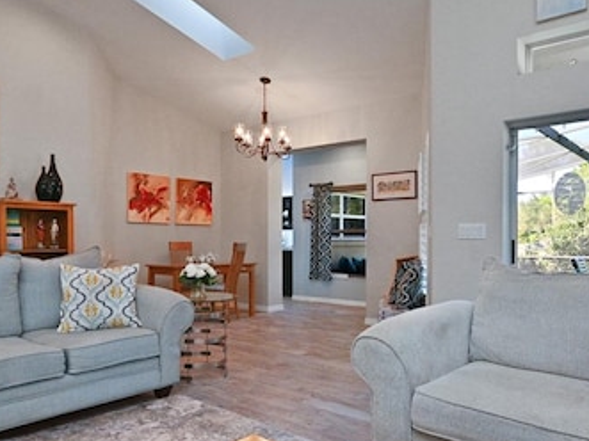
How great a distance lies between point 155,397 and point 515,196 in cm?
297

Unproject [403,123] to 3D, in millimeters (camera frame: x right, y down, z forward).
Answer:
(1389, -1222, 6389)

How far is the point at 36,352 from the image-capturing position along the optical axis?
104 inches

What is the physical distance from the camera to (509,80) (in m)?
3.65

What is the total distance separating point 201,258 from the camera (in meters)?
4.32

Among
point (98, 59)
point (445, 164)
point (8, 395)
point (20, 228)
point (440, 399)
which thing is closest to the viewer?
point (440, 399)

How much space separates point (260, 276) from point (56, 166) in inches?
134

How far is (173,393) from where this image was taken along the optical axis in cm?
335

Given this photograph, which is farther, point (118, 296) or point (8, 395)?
point (118, 296)

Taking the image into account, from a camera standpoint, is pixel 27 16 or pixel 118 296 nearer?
pixel 118 296

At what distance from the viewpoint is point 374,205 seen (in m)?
6.59

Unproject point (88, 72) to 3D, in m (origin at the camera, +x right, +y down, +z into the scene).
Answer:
(-2.40, -1.71, 5.82)

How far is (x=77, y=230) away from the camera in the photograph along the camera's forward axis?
5.60 m

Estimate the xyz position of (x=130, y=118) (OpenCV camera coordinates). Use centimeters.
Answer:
(-225, -138, 685)

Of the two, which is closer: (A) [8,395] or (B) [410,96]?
(A) [8,395]

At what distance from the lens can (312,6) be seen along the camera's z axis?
459 cm

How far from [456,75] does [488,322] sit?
2.27 m

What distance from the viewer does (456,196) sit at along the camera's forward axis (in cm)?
383

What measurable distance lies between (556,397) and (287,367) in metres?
2.66

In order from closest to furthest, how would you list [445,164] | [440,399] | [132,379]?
[440,399]
[132,379]
[445,164]

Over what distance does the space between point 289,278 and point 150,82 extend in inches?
173

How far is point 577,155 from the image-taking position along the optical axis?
356 centimetres

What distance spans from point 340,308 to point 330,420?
5159 mm
